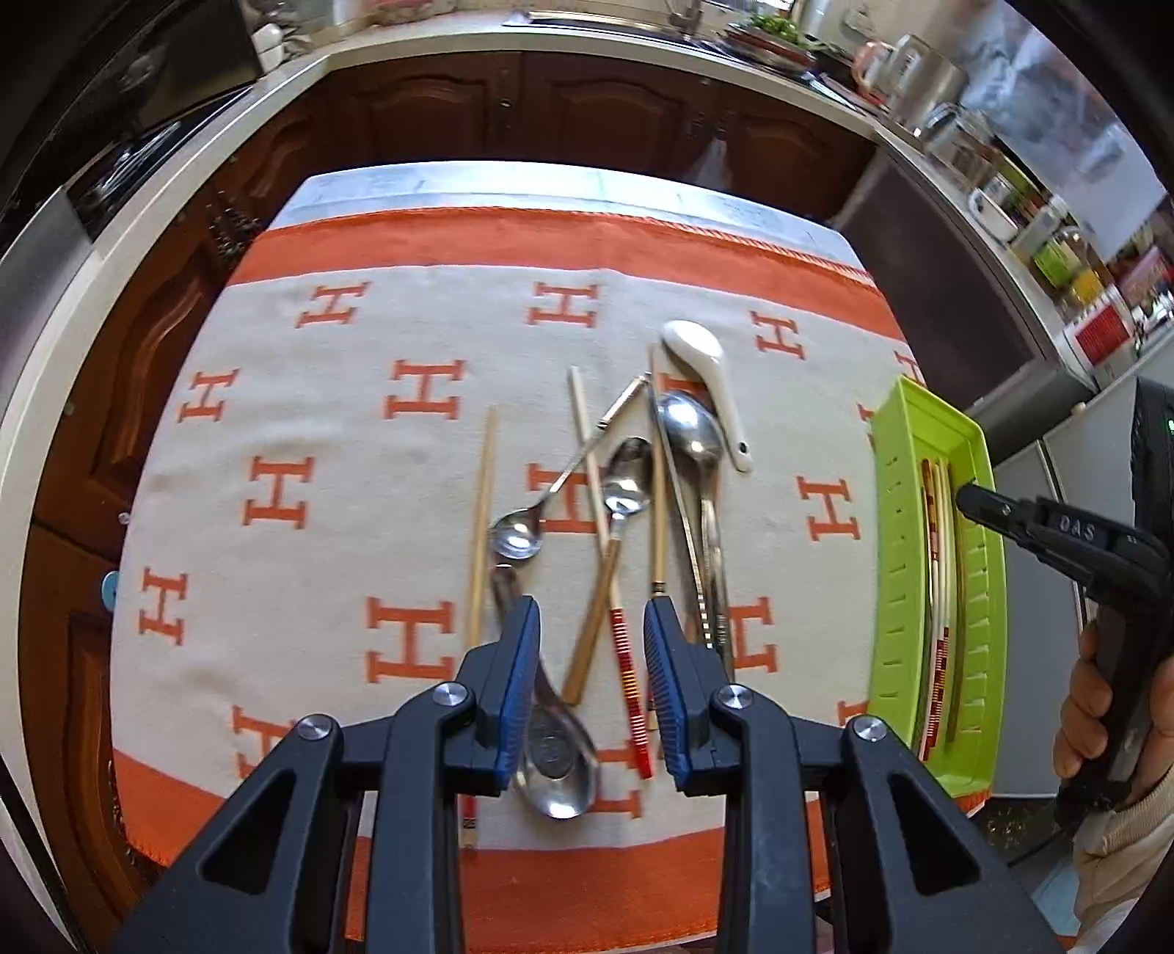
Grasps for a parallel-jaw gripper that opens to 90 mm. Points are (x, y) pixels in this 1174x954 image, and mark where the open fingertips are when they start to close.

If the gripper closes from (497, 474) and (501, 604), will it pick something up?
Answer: Yes

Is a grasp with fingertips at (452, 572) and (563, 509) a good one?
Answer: No

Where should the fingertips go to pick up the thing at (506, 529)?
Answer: [[495, 492], [544, 586]]

